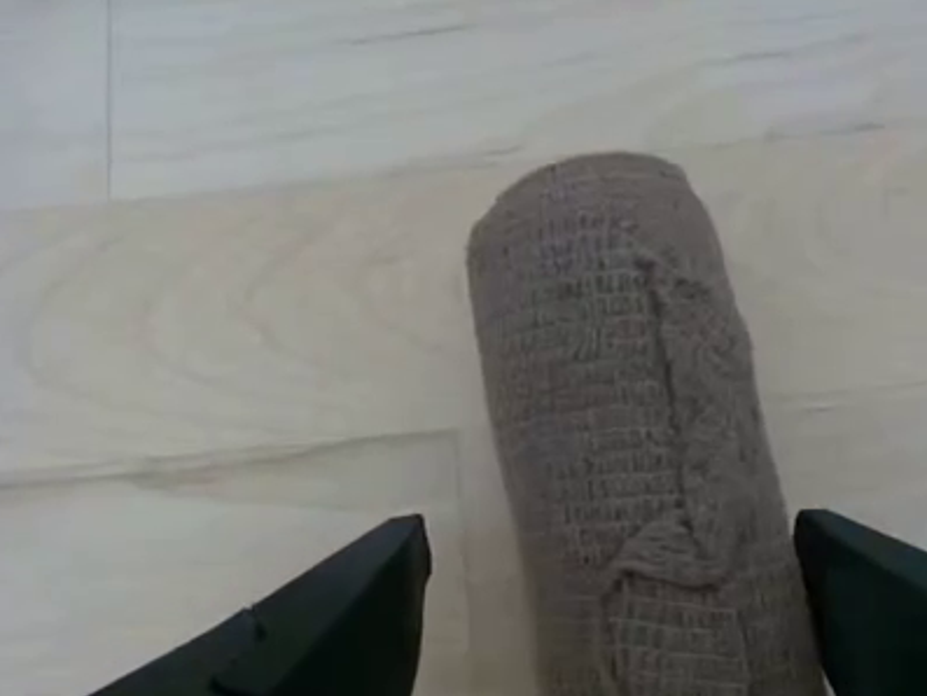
Give the distance from the end effector fingertips to the brown roll @ (652, 482). Use m.
0.017
